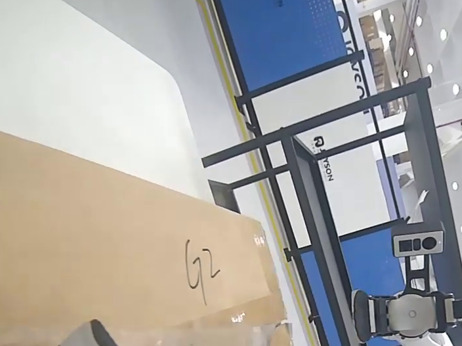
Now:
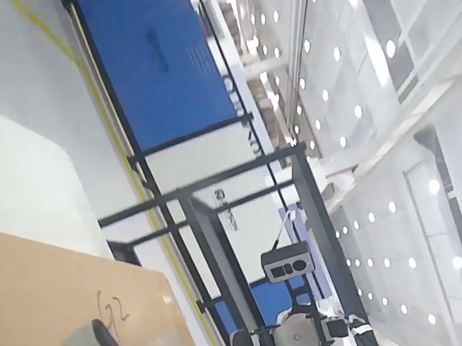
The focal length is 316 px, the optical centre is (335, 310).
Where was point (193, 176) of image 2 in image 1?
[294, 121]
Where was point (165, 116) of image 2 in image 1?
[273, 55]
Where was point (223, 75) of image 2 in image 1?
[338, 11]
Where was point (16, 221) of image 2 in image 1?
[122, 150]
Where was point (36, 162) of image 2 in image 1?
[145, 89]
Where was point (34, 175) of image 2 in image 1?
[143, 103]
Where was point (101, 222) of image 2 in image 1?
[204, 160]
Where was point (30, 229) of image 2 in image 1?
[135, 161]
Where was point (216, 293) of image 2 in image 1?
[306, 242]
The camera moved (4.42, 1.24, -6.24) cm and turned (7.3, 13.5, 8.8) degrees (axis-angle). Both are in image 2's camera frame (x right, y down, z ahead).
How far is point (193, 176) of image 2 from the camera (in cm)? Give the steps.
Match in image 1: (294, 121)
Lens distortion: small
Corrected for the turn = (294, 121) rotated by (-7.3, -13.5, -8.8) degrees = (194, 175)
Shift in x = 194 − 193 = 1 px, too small to triangulate
Depth ≈ 283.8 cm
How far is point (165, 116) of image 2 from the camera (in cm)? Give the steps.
Match in image 1: (273, 55)
Lens distortion: too large to triangulate
Depth ≈ 269.8 cm
